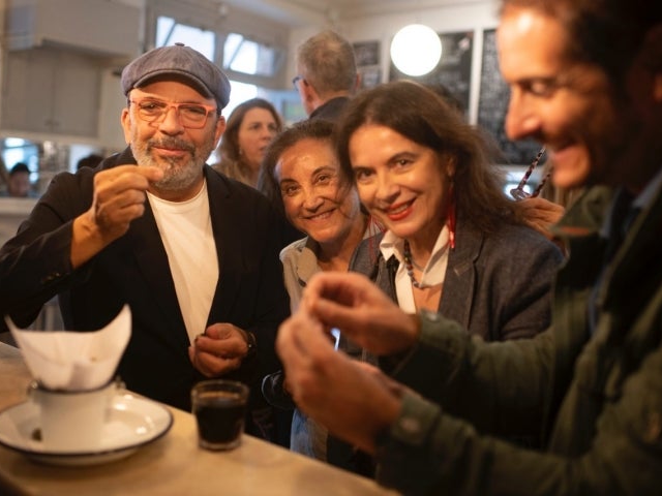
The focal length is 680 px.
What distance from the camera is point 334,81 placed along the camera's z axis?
3421 millimetres

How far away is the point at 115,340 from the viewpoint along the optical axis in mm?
1183

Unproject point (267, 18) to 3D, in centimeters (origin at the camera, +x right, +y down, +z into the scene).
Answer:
(-72, -260, 767)

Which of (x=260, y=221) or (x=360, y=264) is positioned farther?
(x=260, y=221)

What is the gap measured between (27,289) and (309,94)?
2115 mm

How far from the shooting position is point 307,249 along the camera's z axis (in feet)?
7.37

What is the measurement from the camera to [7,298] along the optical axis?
5.74 ft

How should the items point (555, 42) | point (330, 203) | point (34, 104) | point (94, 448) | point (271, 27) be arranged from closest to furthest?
point (555, 42), point (94, 448), point (330, 203), point (34, 104), point (271, 27)

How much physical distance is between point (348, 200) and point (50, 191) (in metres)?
0.92

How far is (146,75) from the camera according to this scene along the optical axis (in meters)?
2.04

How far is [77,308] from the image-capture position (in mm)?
1989

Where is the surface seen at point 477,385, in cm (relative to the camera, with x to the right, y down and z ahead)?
(24, 23, 115)

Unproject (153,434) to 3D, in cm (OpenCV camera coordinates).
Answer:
(-31, 33, 118)

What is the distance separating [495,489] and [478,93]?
673cm

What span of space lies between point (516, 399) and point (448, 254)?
0.48 meters

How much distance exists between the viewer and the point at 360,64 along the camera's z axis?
785 cm

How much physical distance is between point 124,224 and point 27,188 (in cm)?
454

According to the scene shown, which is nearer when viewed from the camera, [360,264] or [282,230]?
[360,264]

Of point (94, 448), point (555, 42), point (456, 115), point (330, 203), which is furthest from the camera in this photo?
point (330, 203)

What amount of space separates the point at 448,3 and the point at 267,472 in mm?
6927

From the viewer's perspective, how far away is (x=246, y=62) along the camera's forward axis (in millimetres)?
7660

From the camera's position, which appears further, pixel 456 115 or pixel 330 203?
pixel 330 203

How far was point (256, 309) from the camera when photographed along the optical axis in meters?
2.16
